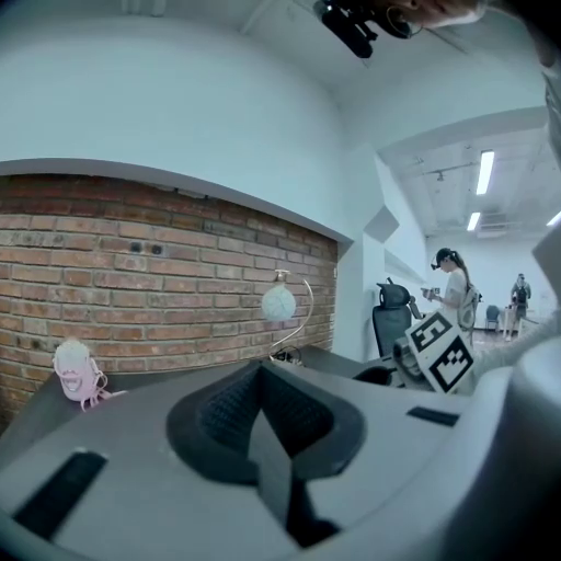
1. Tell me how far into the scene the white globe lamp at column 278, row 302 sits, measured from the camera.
572 millimetres.
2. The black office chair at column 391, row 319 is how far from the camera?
861 millimetres.
